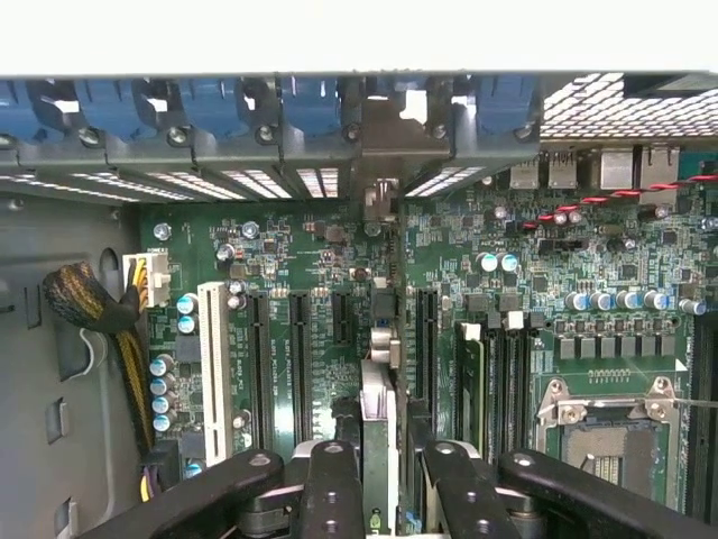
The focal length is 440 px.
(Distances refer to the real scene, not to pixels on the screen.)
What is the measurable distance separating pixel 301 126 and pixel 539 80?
0.049 metres

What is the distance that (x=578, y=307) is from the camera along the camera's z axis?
20.8 cm

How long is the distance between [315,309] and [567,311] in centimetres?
12.3

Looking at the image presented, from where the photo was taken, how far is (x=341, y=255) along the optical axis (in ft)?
0.690

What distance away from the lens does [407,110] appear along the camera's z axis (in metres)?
0.102

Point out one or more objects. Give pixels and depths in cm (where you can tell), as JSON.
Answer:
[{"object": "CPU socket", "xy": [610, 431], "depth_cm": 22.0}, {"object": "gpu", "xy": [379, 393]}, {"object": "blue slot clips", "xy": [302, 107], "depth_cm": 8.9}]

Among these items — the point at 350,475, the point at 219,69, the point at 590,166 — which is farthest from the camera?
the point at 590,166

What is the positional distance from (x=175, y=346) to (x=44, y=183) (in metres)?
0.103

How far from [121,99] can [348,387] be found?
0.162 meters

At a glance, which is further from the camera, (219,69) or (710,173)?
(710,173)

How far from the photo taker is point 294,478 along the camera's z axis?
0.320ft

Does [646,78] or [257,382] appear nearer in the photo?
[646,78]

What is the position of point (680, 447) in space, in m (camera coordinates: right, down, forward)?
(0.167, 0.089, 0.226)

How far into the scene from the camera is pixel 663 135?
17.5 centimetres

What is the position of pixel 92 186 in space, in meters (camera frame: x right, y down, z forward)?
(-0.082, -0.027, 0.135)

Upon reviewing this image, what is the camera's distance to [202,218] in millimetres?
207

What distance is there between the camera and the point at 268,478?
3.65 inches

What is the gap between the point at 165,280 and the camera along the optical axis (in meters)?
0.196
